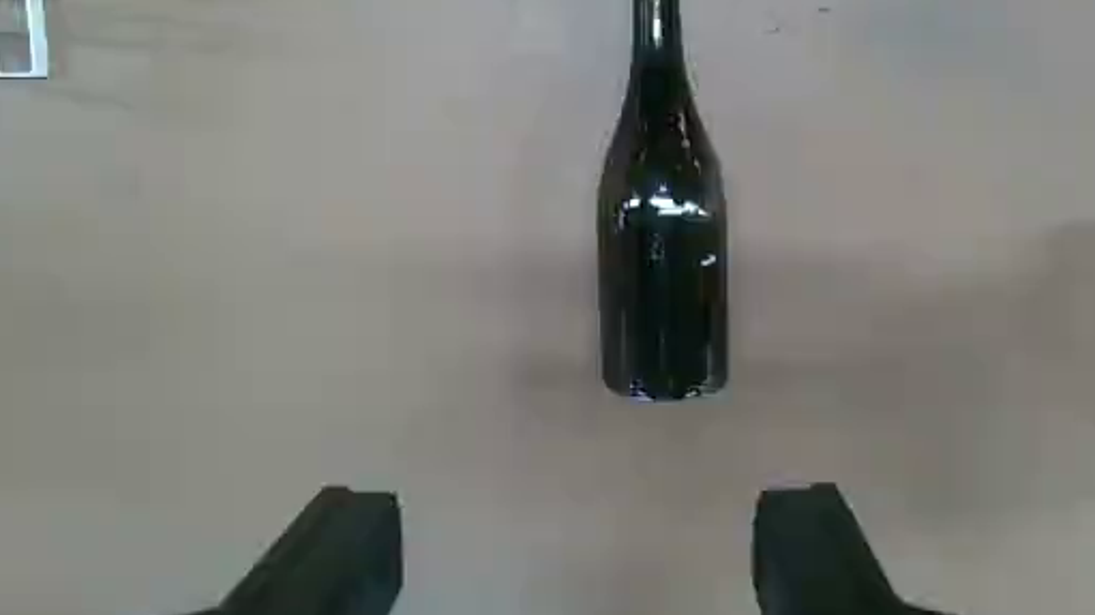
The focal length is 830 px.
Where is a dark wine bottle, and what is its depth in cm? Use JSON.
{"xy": [663, 258], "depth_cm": 51.5}
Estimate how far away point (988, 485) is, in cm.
63.3
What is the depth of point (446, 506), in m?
0.62
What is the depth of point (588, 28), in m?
0.57
